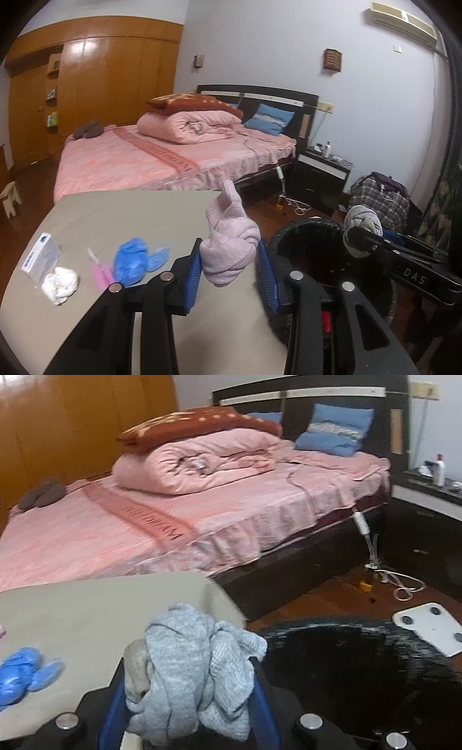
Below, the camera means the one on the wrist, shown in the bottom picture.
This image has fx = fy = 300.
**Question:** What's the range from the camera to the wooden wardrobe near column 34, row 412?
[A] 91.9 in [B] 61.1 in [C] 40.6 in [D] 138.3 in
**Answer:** [A] 91.9 in

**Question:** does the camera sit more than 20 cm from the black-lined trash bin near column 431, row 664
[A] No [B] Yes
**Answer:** [B] Yes

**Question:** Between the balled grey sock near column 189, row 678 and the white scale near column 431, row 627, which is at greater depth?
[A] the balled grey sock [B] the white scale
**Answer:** [B] the white scale

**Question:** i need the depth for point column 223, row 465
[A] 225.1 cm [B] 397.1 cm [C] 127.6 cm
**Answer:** [C] 127.6 cm

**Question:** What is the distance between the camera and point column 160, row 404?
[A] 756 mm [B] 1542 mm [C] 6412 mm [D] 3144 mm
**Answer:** [D] 3144 mm

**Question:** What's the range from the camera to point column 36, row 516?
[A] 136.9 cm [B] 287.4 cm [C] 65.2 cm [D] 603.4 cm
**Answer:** [A] 136.9 cm

